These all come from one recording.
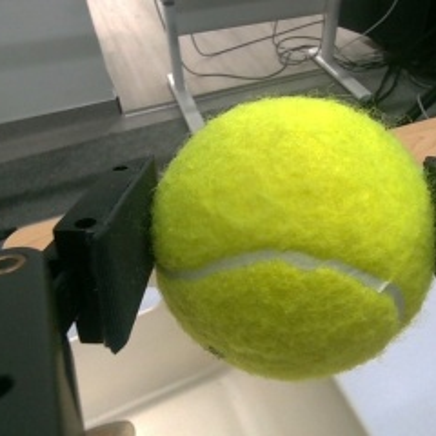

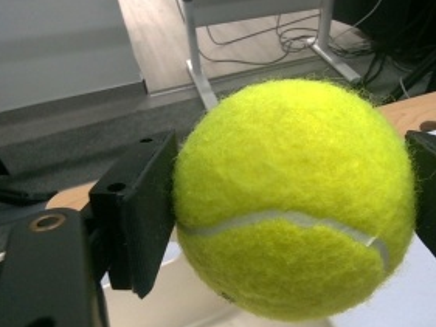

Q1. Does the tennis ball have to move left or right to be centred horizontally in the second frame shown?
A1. Left.

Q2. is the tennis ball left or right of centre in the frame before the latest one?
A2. Right.

